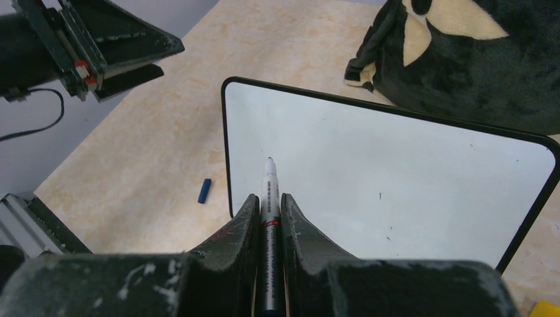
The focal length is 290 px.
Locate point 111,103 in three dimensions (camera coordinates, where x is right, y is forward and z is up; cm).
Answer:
(-40.6, 68.0, 13.7)

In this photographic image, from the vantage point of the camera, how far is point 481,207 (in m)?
0.222

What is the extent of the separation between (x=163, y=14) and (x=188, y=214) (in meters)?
0.540

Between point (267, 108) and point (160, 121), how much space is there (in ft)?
1.240

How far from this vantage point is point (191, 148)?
52.9 centimetres

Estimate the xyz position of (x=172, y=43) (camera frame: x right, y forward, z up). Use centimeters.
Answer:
(-10.0, 26.4, 10.8)

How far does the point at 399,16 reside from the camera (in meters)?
0.364

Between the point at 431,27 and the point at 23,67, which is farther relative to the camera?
the point at 431,27

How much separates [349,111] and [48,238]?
0.570 m

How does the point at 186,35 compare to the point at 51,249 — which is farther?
the point at 186,35

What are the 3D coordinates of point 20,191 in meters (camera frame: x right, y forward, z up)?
(-0.555, 0.602, -0.067)

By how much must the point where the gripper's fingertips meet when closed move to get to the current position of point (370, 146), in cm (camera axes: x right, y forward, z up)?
(8.3, 10.2, 3.2)

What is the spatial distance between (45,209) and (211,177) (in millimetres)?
360

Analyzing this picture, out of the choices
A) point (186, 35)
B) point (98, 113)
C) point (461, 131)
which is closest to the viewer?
point (461, 131)

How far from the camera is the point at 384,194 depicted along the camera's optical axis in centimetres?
26.2

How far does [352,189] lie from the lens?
279 millimetres

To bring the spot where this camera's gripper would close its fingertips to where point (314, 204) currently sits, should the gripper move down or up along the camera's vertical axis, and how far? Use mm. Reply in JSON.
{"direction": "down", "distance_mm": 27}

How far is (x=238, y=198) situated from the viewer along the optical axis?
1.245ft

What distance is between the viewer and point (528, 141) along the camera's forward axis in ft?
0.622

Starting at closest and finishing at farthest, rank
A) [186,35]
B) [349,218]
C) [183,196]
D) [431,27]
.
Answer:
[349,218] < [431,27] < [183,196] < [186,35]

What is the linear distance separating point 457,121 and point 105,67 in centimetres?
27.1

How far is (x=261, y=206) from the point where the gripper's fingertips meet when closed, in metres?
0.015

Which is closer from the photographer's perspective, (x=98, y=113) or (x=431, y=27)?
(x=431, y=27)

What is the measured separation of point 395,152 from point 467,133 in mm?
54

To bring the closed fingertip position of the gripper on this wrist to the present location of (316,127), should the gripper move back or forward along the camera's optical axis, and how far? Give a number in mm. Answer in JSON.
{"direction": "forward", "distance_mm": 123}

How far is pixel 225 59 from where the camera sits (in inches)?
25.14

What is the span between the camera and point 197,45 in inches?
27.19
